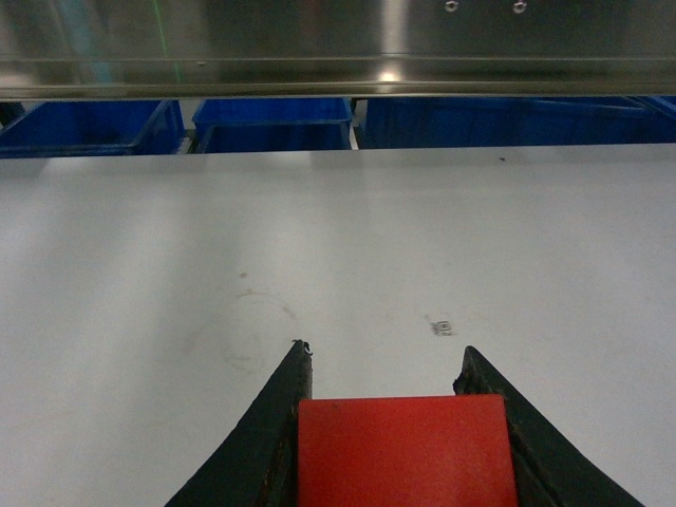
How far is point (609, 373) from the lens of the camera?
0.979ft

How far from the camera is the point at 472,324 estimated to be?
32.1 cm

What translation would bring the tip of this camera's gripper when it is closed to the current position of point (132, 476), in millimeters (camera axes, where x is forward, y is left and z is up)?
(139, 131, -100)

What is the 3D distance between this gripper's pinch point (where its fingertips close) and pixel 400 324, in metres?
0.221

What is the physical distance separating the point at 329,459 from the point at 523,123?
783 millimetres

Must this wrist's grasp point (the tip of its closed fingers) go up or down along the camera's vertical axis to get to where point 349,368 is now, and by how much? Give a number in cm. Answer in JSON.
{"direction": "down", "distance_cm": 5.0}

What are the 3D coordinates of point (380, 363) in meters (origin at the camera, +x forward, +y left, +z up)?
(0.295, -0.024, -0.071)

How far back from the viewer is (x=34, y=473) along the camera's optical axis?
240 millimetres

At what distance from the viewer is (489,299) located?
340 millimetres

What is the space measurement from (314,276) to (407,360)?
10.3cm

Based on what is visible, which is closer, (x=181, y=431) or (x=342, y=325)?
(x=181, y=431)

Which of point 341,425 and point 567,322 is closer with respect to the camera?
point 341,425

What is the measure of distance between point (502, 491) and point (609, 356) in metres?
0.293

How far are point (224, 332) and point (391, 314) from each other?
0.125 metres

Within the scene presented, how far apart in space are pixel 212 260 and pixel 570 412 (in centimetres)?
28.9

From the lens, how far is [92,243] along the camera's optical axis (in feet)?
1.200

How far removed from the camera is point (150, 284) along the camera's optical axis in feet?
1.102

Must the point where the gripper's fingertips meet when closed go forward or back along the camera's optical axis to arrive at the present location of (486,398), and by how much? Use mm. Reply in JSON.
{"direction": "back", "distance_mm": 28}

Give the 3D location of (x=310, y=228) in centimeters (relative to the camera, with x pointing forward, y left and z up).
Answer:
(38.8, 3.3, 3.1)

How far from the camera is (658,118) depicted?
0.761m

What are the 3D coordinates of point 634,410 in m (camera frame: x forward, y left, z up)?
(0.280, -0.191, -0.098)

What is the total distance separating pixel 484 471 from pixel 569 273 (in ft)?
1.117

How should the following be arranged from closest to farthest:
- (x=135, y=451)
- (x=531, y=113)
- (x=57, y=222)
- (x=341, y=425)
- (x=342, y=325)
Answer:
(x=341, y=425)
(x=135, y=451)
(x=342, y=325)
(x=57, y=222)
(x=531, y=113)

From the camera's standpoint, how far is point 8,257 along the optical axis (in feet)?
1.155

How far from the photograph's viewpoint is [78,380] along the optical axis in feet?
0.914

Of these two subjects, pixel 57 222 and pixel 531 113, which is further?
pixel 531 113

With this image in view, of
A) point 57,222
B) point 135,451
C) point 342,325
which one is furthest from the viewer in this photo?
point 57,222
